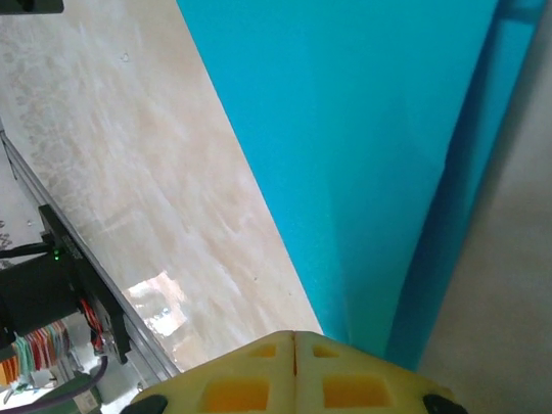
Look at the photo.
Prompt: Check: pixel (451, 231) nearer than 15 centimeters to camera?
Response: Yes

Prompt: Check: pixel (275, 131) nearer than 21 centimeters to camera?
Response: Yes

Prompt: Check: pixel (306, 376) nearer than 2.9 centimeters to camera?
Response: No

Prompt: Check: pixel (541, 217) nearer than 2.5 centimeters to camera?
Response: No

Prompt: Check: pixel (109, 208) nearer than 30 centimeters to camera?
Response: Yes

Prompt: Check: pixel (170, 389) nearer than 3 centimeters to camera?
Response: No

